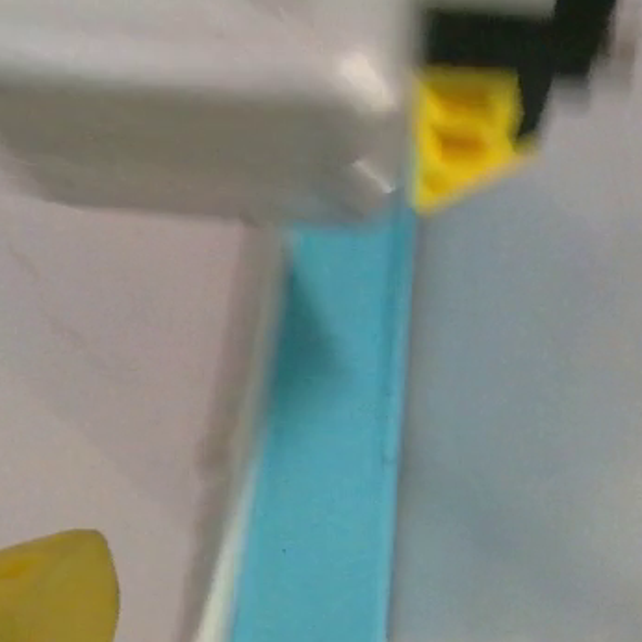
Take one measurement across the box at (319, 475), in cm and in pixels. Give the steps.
Physical size: about 2.5 cm
Opposite edges: (256, 470), (397, 482)
Apparent size = sqrt((397 - 256)^2 + (482 - 470)^2) = 142 px
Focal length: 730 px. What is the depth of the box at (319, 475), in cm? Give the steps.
Depth = focal length * physical size / apparent size = 730 * 2.5 / 142 = 12.9 cm
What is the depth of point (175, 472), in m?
0.300
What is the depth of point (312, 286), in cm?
13.5
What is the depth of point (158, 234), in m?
0.339
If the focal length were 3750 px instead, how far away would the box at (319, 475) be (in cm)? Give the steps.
Depth = focal length * physical size / apparent size = 3750 * 2.5 / 142 = 66.0 cm
